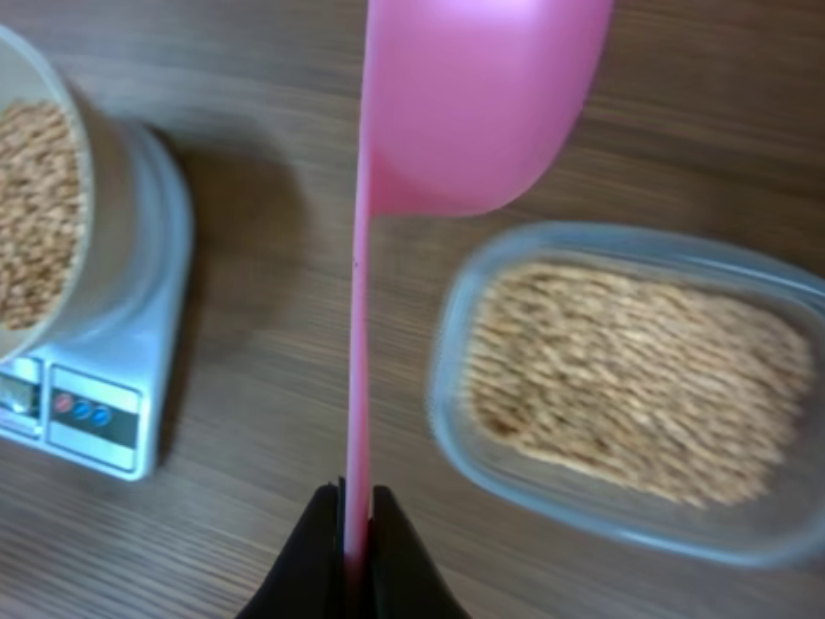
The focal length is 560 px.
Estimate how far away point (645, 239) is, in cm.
21.6
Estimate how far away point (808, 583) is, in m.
0.269
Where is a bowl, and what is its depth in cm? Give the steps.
Pixel: (765, 532)
Opposite edges: (629, 540), (697, 238)
Apparent size = sqrt((697 - 629)^2 + (540 - 238)^2) = 310 px
True size: about 12.1 cm
Depth = focal length * true size / apparent size = 560 * 12.1 / 310 = 21.9 cm
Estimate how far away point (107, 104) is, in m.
0.351
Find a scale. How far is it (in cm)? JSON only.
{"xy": [71, 401], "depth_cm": 34.4}
